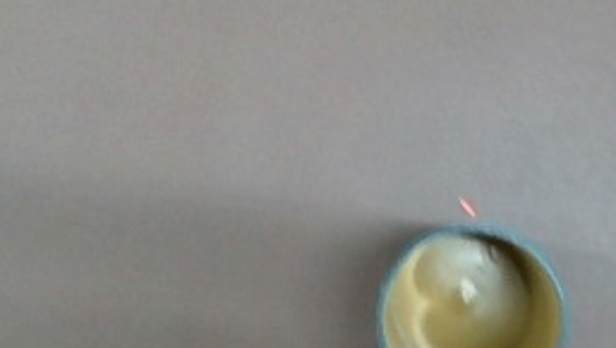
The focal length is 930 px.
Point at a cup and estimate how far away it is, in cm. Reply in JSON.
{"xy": [473, 301], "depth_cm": 49.1}
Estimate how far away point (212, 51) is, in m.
0.492
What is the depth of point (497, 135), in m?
0.492
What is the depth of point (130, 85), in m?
0.492
